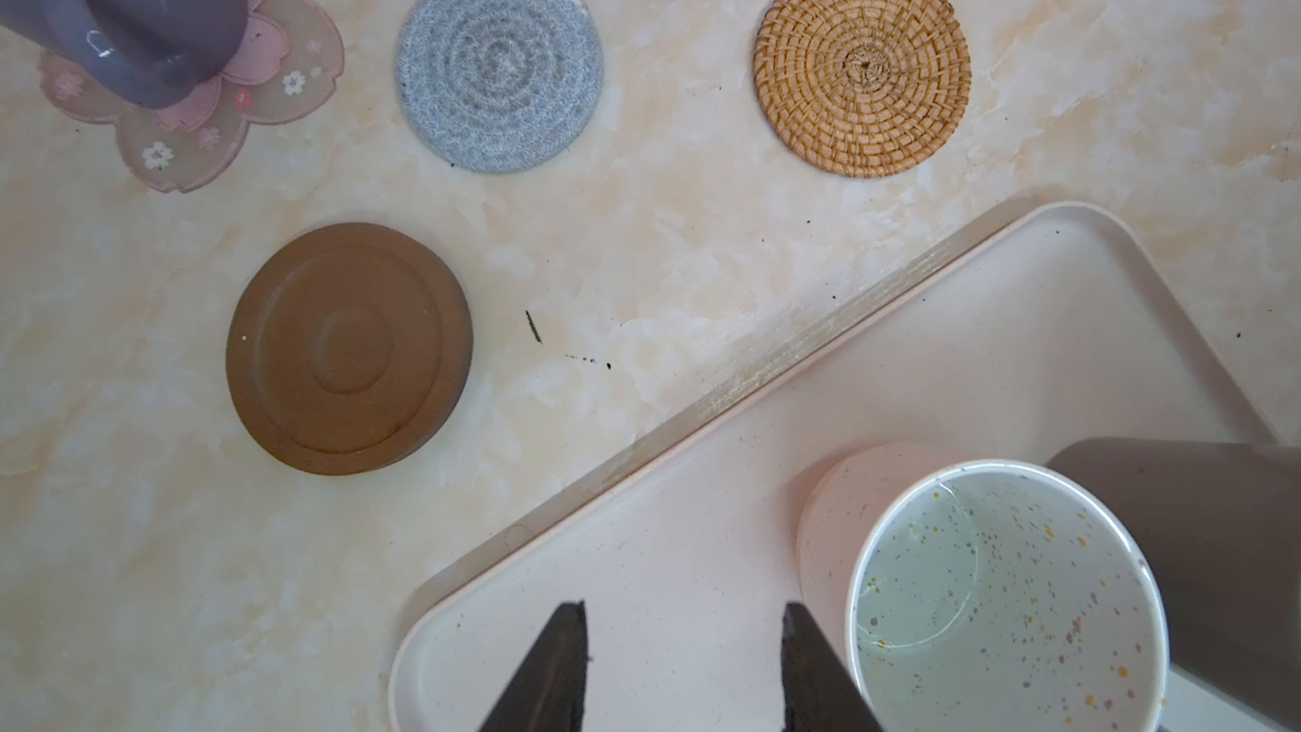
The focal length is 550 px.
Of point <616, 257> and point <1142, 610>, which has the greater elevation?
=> point <1142, 610>
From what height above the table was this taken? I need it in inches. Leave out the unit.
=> 10.3
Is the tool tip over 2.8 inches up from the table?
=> Yes.
